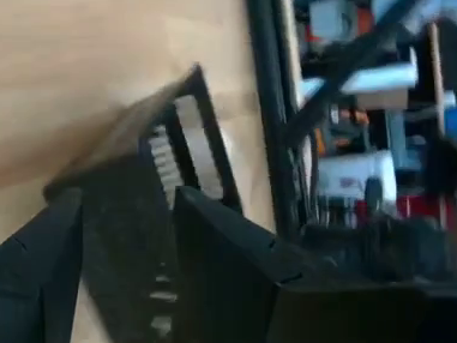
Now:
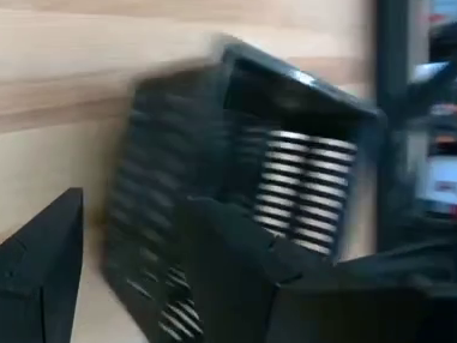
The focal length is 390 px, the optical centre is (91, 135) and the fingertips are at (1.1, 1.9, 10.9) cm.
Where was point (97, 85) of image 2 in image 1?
[3, 156]
